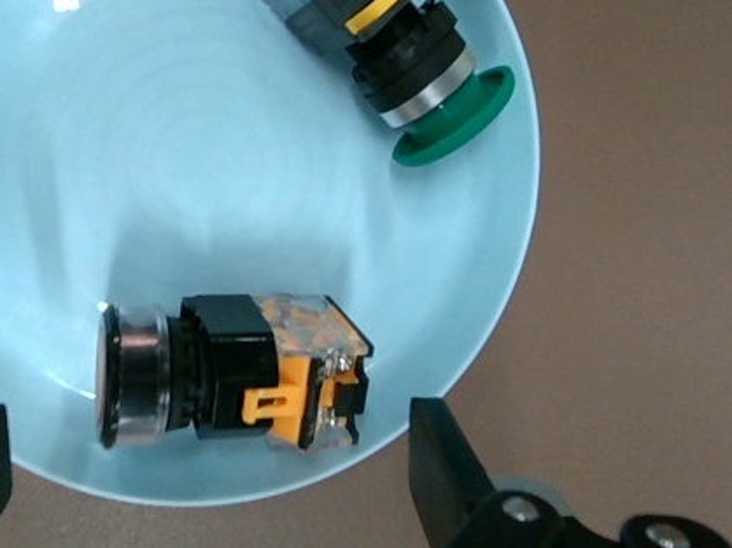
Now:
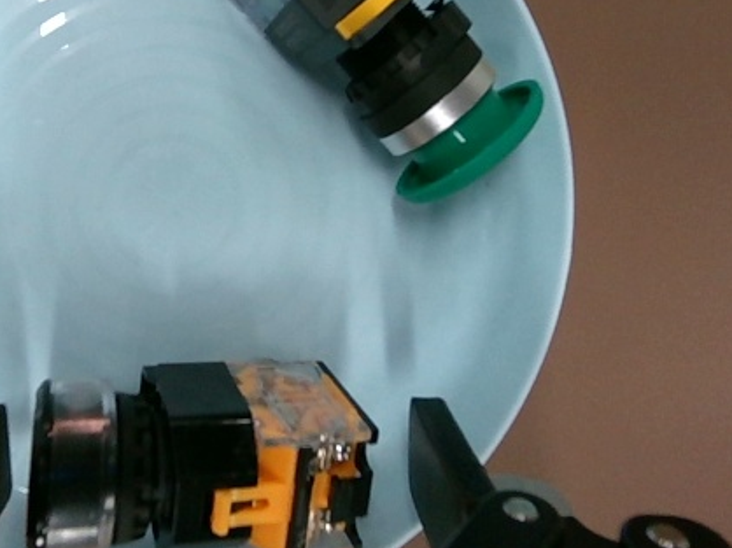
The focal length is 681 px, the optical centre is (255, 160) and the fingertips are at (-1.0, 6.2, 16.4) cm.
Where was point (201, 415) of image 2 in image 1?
[233, 333]
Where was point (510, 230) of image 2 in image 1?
[486, 191]
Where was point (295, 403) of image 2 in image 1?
[307, 326]
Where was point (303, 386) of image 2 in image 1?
[314, 313]
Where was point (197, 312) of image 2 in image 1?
[226, 254]
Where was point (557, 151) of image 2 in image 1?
[527, 125]
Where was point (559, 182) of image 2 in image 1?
[528, 152]
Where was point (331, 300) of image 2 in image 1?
[337, 245]
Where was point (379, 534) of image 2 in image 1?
[372, 432]
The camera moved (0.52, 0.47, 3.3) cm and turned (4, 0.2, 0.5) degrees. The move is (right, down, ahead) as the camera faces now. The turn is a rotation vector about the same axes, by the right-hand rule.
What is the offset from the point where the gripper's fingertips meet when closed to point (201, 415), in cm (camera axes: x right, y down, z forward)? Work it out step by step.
In image 1: (233, 333)
Lens distortion: small
Corrected for the turn = (233, 333) rotated by (-4, -0.2, -0.5) degrees = (232, 385)
Disparity in x = 232 − 201 = 31 px
Pixels from centre = 232 − 255 = -23 px
Depth = (focal length × move right − pixels from centre × move ahead) ÷ disparity = (681 × 0.52 − (-23) × 3.3) ÷ 31 = (354.12 − (-75.9)) ÷ 31 = 430.02 ÷ 31 = 13.9 cm
Right of the camera = (x − centre x) × depth ÷ focal length = (201 − 255) × 13.9 ÷ 681 = -1.1 cm
Down from the camera = (y − centre y) × depth ÷ focal length = (415 − 160) × 13.9 ÷ 681 = 5.2 cm
Offset = (right, down, depth) − fingertips = (-1.1, 5.2, 13.9) − (-1.0, 6.2, 16.4) = (-0.1, -1.0, -2.5) cm
Between the fingers? maybe
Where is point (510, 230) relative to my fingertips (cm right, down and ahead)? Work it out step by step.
In image 1: (486, 191)
Lens distortion: small
Corrected for the turn = (486, 191) rotated by (-4, -0.2, -0.5) degrees = (485, 237)
Disparity in x = 485 − 510 = -25 px
Pixels from centre = 485 − 255 = 230 px
Depth = (focal length × move right − pixels from centre × move ahead) ÷ disparity = (681 × 0.52 − 230 × 3.3) ÷ (-25) = (354.12 − 759) ÷ (-25) = -404.88 ÷ (-25) = 16.2 cm
Right of the camera = (x − centre x) × depth ÷ focal length = (510 − 255) × 16.2 ÷ 681 = 6.1 cm
Down from the camera = (y − centre y) × depth ÷ focal length = (230 − 160) × 16.2 ÷ 681 = 1.7 cm
Offset = (right, down, depth) − fingertips = (6.1, 1.7, 16.2) − (-1.0, 6.2, 16.4) = (7.1, -4.5, -0.2) cm
Between the fingers? no
